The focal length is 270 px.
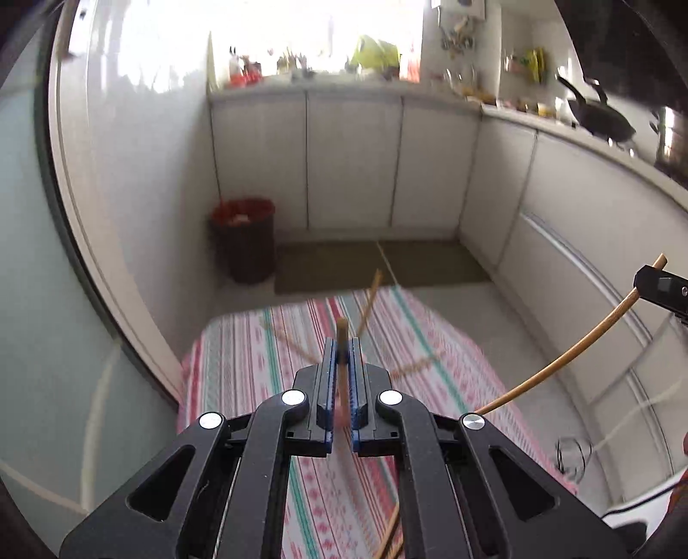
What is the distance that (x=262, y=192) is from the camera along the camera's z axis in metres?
1.081

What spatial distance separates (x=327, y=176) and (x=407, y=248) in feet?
1.745

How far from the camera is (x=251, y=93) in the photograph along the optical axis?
800 millimetres

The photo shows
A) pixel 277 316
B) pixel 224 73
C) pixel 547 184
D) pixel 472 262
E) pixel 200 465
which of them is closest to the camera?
pixel 200 465

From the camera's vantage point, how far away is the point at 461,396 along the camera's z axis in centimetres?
42.2

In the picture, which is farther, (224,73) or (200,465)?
(224,73)

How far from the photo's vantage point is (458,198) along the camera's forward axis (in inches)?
47.98

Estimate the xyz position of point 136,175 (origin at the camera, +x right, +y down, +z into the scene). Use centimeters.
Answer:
(-47.2, -24.1, 43.2)

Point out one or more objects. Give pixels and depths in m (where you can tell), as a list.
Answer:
- wooden chopstick [341, 366]
- patterned tablecloth [275, 369]: 0.463 m

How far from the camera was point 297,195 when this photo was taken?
111.7 centimetres

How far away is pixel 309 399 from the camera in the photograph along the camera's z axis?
0.089 meters

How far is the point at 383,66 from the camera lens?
107.9cm

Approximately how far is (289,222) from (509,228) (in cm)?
97.8

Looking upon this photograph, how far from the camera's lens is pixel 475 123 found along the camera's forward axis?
96.8cm

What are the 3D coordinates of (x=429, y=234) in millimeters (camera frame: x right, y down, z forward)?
(458, -250, 1348)

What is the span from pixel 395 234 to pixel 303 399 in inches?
51.31

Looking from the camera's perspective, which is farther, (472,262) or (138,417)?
(472,262)

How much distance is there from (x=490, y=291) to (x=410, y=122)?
2.703ft
